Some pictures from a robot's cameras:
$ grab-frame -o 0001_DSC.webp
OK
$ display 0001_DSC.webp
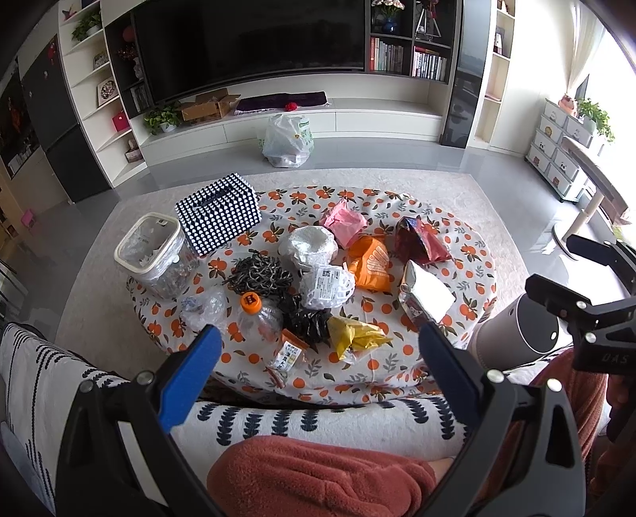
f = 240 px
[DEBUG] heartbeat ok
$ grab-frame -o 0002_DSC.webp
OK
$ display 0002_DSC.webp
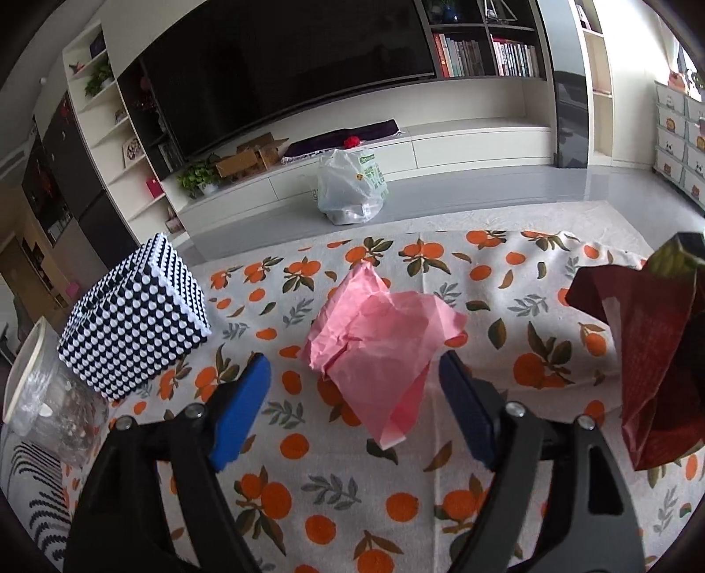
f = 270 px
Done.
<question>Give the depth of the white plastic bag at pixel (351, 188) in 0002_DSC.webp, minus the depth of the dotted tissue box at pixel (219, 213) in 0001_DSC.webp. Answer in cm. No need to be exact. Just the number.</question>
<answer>64</answer>
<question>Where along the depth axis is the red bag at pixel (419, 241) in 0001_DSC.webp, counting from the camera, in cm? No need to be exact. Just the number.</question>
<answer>47</answer>
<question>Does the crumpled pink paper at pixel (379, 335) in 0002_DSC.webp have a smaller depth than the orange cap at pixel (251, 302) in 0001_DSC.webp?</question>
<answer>yes</answer>
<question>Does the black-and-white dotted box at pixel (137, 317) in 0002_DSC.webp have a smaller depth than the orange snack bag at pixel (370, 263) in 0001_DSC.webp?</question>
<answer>yes</answer>
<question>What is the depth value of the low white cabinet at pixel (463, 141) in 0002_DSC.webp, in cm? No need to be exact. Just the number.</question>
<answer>126</answer>
